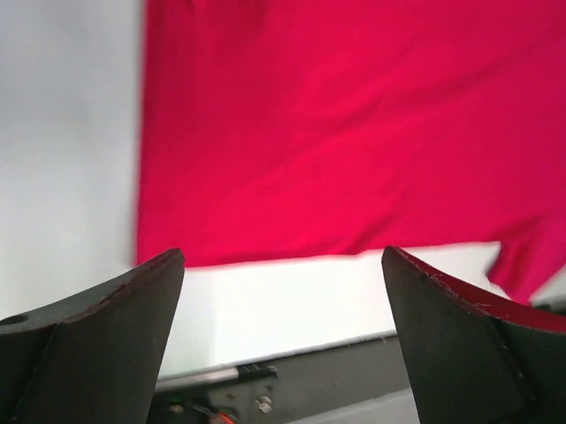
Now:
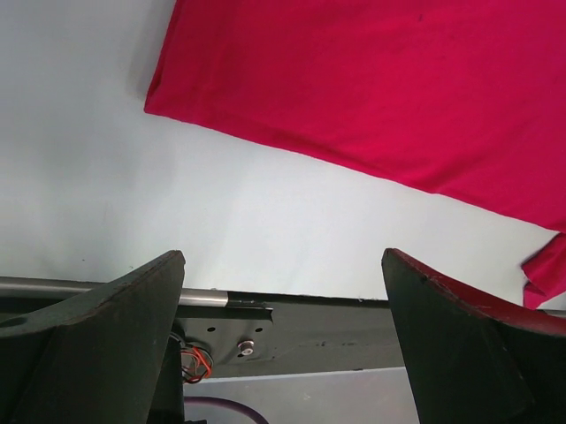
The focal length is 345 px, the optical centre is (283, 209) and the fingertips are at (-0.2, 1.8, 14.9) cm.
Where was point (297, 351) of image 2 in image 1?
[313, 397]
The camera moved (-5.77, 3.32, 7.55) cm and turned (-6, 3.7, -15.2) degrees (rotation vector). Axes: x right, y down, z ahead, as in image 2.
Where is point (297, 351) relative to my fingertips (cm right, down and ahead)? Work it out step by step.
Match in image 1: (313, 397)
Lens distortion: small
With the camera's turn undone = (313, 397) rotated by (6, -3.7, 15.2) degrees = (247, 351)
Shift in x = 247 − 297 = -50 px
Pixels from centre = 247 − 283 = -36 px
Depth = (focal length × move right − pixels from centre × move ahead) ÷ shift = (345 × (-5.77) − (-36) × 7.55) ÷ (-50) = (-1990.65 − (-271.8)) ÷ (-50) = -1718.85 ÷ (-50) = 34.4 cm
Right of the camera = (x − centre x) × depth ÷ focal length = (297 − 283) × 34.4 ÷ 345 = 1.4 cm
Down from the camera = (y − centre y) × depth ÷ focal length = (351 − 209) × 34.4 ÷ 345 = 14.2 cm
From the fingertips = (right, down, depth) − fingertips = (1.4, 14.2, 34.4) − (-0.2, 1.8, 14.9) = (1.6, 12.4, 19.5) cm
Would closing now pinch that exact spot? no
